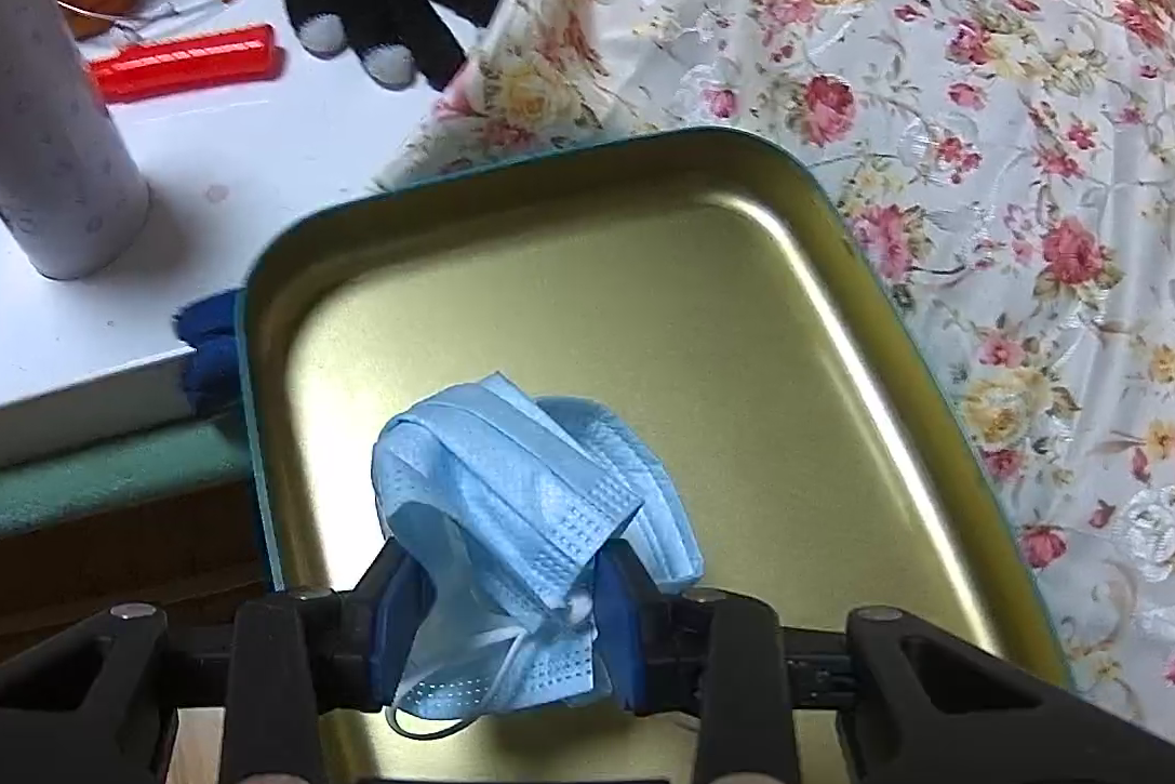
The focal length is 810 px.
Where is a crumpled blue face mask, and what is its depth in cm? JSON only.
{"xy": [524, 499], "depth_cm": 14.0}
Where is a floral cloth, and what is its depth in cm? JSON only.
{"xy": [995, 23], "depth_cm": 24.7}
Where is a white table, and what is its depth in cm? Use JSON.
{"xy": [97, 315], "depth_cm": 28.4}
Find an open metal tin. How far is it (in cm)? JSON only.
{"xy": [735, 271], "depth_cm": 27.4}
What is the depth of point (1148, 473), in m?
0.176
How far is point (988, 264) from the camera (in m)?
0.218
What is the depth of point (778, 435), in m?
0.246
